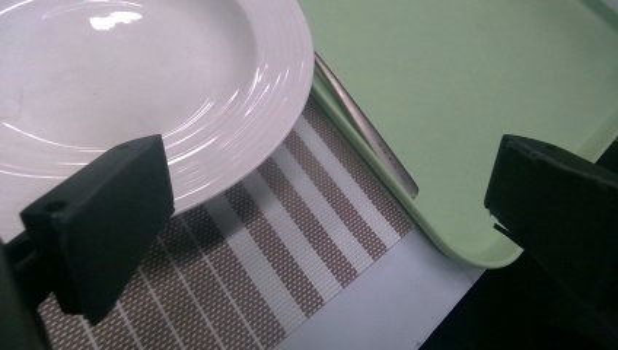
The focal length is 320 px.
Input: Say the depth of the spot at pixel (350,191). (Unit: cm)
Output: 18.1 centimeters.
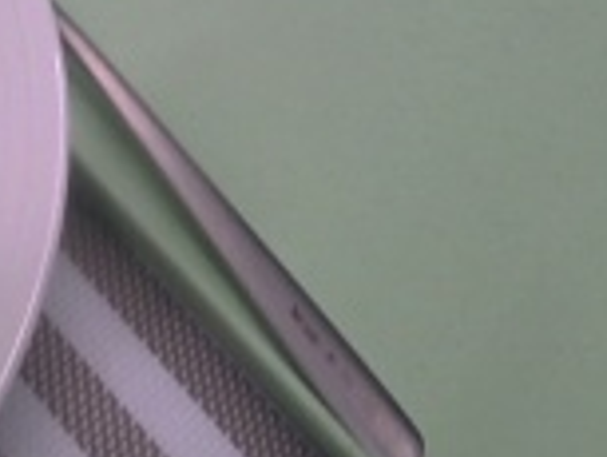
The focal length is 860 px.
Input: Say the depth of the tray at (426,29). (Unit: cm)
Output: 22.7 centimeters.
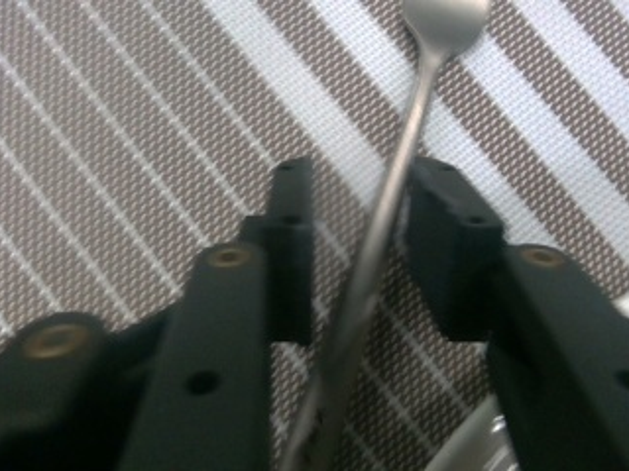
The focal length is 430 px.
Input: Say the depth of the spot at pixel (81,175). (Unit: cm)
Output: 11.2 centimeters.
